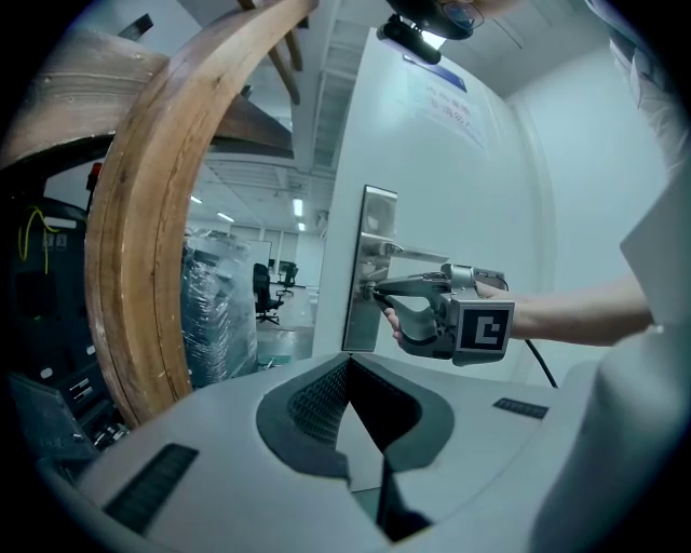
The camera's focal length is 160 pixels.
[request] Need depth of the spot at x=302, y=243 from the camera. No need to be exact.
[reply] 3393 mm.
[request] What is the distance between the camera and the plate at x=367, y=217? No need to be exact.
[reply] 273 mm.
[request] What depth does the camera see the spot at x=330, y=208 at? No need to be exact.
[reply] 267 mm.
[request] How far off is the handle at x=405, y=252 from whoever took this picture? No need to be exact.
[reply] 234 mm.
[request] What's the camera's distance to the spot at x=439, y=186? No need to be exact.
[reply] 309 mm.
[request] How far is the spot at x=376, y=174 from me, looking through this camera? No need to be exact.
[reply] 278 mm.
